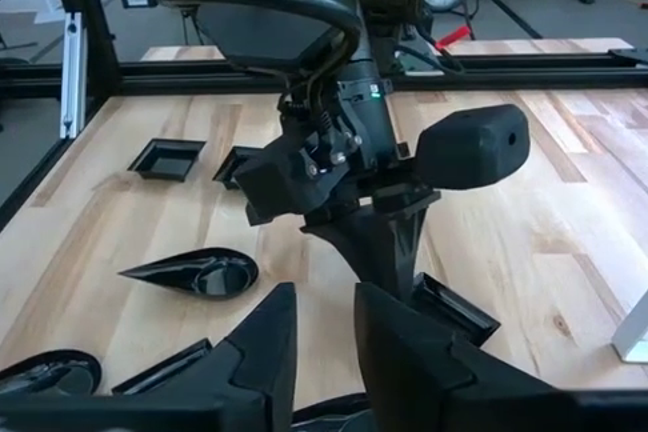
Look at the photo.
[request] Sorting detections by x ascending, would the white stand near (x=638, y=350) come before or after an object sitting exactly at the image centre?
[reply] After.
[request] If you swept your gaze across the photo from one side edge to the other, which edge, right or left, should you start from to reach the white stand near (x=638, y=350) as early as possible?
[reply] Right.
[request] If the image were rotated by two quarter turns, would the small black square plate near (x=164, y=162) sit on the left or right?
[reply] Right.
